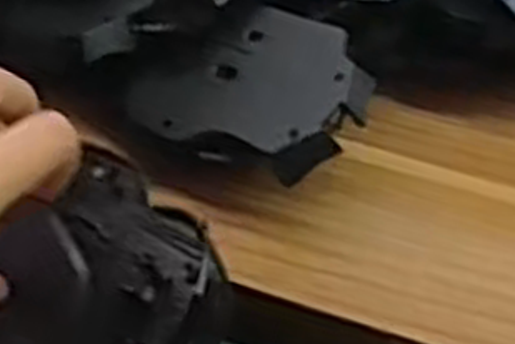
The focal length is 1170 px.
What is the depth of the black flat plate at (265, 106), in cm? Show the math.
Edge pixels: (136, 72), (341, 152)
True size ≈ 9.2 cm
Size in the image = √((341 − 136)² + (152 − 72)²) = 220 px
Depth = focal length × true size / size in the image = 1170 × 9.2 / 220 = 48.9 cm
